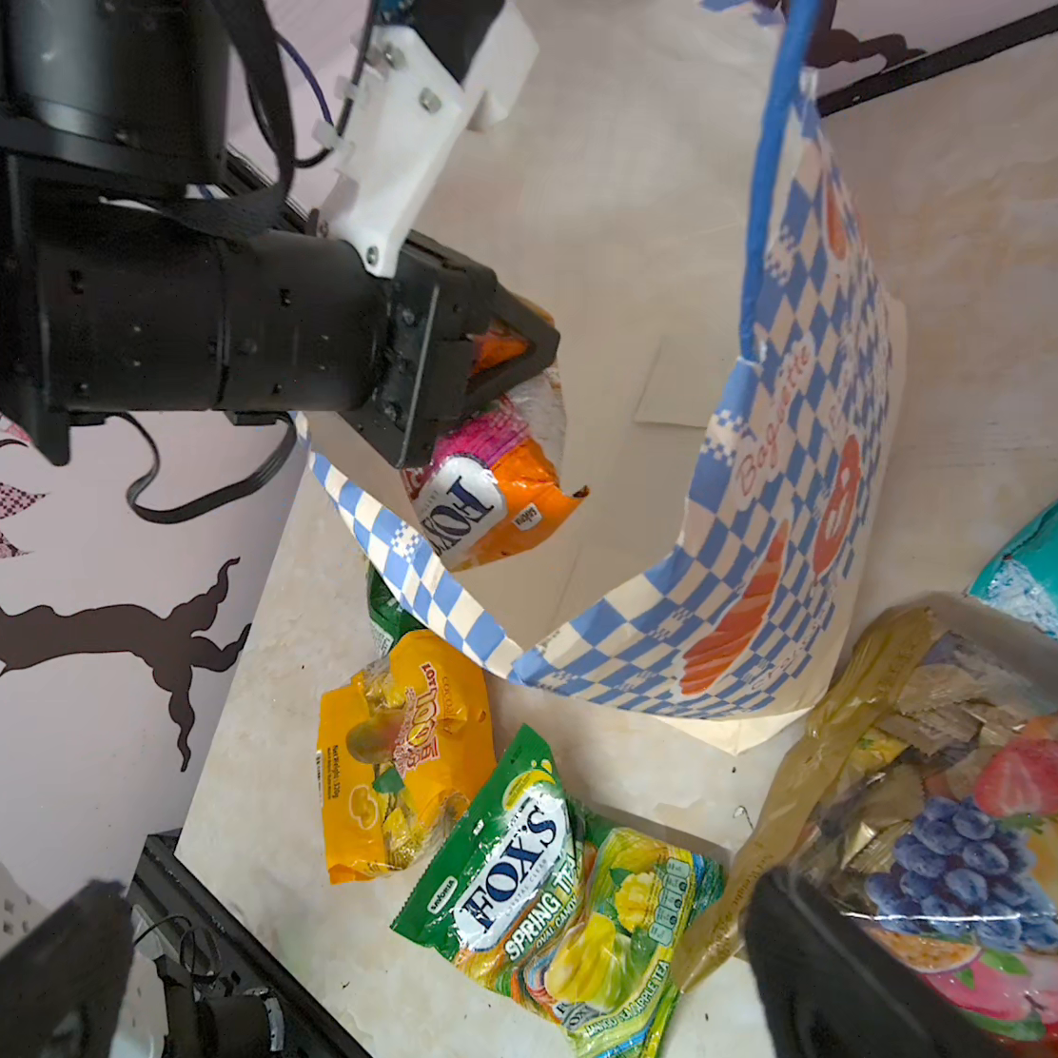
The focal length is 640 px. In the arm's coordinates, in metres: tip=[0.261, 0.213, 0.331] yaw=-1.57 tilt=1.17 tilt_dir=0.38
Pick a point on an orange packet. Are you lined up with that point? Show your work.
Orange packet: pixel (488, 504)
Going straight down, the gripper lands at: (899, 961)
Error right in the image ≈ -0.063 m
Error up in the image ≈ 0.155 m
Image right, in the arm's axes = (cos(yaw), sin(yaw)) = (cos(-1.57), sin(-1.57)) = (0.001, -1.000)
Image up, in the arm's axes = (-sin(yaw), cos(yaw)) = (1.000, 0.001)
Move = error right · image right + error up · image up = -0.063 · (0.001, -1.000) + 0.155 · (1.000, 0.001) = (0.155, 0.063) m
New position = tip + move = (0.261, 0.213) + (0.155, 0.063) = (0.416, 0.276) m
Distance to move = √(0.155² + 0.063²) = 0.167 m
Lined up (within 0.02 m)? 0.167 ≥ 0.02, so no
